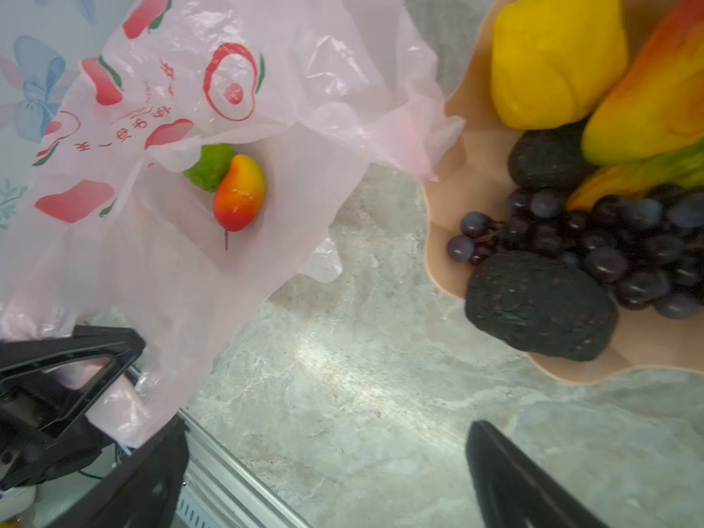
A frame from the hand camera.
How far sideways must you move the gripper to be aligned with the small mango near x=240, y=192? No need to be exact. Answer: Left 11 cm
Which side of the fingers is the large mango near x=685, y=78 on, and how far over? No need to be exact. Answer: Right 17 cm
By how much should the gripper move forward to bring its tips level with the small mango near x=240, y=192? No need to be exact. Answer: 28 cm
In the camera on the hand, the peach dish near x=450, y=185 is how much up or down from the gripper center line? No need to be exact. Answer: Up 4 cm
Along the approach vector, what's the offset from the TCP to the large mango near x=685, y=78? No need to be exact. Answer: 10 cm
how far do the fingers have to go forward to get to the peach dish near x=450, y=185
No need to be exact. Answer: 18 cm
